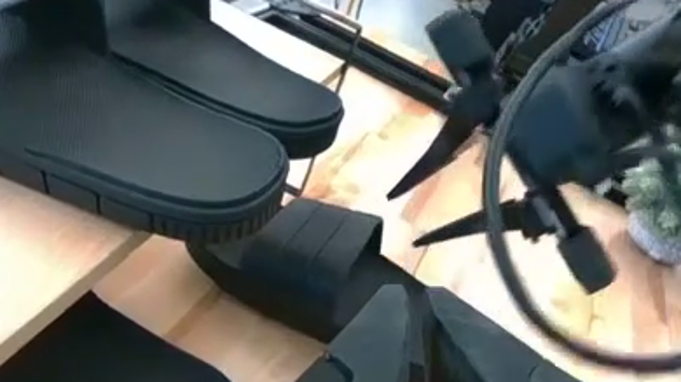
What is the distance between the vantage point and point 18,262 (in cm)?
22.8

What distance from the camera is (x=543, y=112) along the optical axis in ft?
1.019

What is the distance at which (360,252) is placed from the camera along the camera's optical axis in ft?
1.313

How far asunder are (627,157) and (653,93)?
0.044 meters

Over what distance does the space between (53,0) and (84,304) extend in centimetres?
17.6

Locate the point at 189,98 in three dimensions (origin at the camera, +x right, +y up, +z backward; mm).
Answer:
(-87, 53, -334)

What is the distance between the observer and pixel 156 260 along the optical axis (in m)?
0.425

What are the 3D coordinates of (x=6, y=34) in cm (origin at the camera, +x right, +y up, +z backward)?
(-16.2, 7.6, -28.3)

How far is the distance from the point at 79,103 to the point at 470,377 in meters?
0.260

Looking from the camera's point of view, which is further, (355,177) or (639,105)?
(355,177)

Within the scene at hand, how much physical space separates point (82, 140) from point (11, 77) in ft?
0.153

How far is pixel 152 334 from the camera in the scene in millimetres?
346

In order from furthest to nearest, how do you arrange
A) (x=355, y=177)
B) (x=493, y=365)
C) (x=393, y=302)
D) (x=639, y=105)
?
(x=355, y=177), (x=639, y=105), (x=393, y=302), (x=493, y=365)

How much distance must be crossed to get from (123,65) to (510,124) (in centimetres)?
21.9

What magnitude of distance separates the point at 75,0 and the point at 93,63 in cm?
3.3

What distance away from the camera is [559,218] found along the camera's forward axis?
12.91 inches

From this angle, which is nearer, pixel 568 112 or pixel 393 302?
pixel 393 302

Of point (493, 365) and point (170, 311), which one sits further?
point (170, 311)

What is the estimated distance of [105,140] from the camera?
266mm

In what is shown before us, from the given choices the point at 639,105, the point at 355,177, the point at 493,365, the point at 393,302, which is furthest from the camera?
the point at 355,177

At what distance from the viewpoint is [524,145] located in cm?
31.6

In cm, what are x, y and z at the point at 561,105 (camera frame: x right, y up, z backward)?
(12.2, 4.7, -30.8)

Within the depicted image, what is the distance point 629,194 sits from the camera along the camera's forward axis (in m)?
0.708
